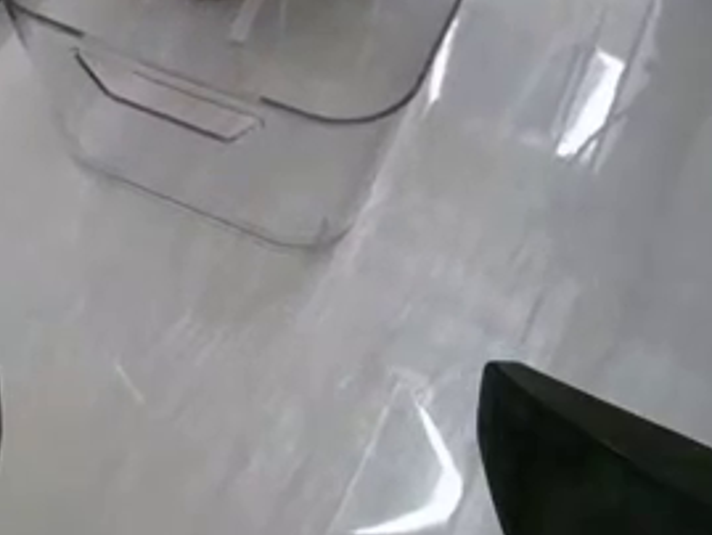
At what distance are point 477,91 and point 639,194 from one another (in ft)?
0.291

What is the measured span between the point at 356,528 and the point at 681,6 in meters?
0.331

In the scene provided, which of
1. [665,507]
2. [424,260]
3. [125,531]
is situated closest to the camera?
[665,507]

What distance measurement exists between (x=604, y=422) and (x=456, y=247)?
1.014ft

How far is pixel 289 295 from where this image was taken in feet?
1.234

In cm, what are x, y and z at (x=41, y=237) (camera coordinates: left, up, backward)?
(14.2, 1.4, -36.9)

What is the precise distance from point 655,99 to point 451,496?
23.2 centimetres

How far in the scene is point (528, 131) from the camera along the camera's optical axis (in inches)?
17.26

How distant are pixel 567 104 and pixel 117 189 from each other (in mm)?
224

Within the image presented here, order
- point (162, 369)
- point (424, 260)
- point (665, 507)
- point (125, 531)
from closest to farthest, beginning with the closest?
point (665, 507) < point (125, 531) < point (162, 369) < point (424, 260)

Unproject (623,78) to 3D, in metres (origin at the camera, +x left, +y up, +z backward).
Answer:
(-0.129, 0.095, -0.464)

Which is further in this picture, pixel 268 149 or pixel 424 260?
pixel 424 260

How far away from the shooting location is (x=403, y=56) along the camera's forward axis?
0.451m

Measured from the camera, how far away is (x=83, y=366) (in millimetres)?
345

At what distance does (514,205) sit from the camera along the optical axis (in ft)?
1.366

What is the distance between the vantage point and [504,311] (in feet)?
1.276

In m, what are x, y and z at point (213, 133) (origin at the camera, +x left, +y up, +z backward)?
(0.055, 0.051, -0.324)

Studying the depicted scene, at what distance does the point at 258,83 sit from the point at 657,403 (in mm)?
229

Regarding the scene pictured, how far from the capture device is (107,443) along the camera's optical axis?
1.087 feet

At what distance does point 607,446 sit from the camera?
0.289 feet

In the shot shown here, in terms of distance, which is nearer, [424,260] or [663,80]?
[424,260]

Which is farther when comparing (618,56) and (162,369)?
(618,56)

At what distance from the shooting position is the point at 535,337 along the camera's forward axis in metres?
0.385
